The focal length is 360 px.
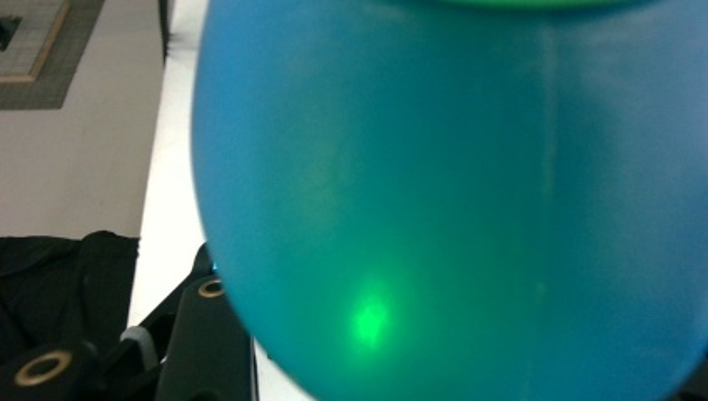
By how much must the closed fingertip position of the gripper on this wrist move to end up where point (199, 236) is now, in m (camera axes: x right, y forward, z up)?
(-0.116, 0.139, -0.019)

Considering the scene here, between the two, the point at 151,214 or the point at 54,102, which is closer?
the point at 151,214

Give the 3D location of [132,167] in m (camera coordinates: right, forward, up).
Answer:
(-0.624, 1.022, 0.091)

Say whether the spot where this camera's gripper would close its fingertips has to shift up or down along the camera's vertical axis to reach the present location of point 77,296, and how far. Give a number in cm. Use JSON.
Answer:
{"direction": "down", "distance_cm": 8.1}

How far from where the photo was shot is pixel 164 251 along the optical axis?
245 millimetres

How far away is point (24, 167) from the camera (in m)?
1.011

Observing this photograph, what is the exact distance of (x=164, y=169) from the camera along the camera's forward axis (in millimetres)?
278

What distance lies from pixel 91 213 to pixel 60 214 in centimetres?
7.7

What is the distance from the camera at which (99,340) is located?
317 mm

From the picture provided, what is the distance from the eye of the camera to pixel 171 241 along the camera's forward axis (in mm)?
249

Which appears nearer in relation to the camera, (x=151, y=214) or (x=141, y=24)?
(x=151, y=214)

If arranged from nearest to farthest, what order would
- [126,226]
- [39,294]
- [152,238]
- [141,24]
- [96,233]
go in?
[152,238] < [39,294] < [96,233] < [126,226] < [141,24]

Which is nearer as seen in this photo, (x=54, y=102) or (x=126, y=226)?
(x=126, y=226)

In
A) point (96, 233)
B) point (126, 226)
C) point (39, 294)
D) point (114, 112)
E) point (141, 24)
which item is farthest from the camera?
point (141, 24)

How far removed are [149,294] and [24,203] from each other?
104.2cm

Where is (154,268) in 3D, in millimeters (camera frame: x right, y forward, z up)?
(-132, 239, -45)

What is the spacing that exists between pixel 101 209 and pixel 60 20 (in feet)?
2.891

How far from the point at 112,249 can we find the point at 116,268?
2.6 centimetres

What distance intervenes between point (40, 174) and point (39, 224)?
6.49 inches

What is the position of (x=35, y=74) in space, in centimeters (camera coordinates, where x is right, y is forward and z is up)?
(-105.3, 119.7, 41.7)

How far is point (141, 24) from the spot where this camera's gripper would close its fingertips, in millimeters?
1588

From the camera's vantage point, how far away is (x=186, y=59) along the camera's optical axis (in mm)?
339

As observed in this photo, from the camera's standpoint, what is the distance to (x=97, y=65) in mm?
1215

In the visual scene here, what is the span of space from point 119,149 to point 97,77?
33.3 centimetres

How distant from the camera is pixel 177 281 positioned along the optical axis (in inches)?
9.24

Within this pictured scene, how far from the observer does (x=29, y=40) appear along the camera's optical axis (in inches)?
50.23
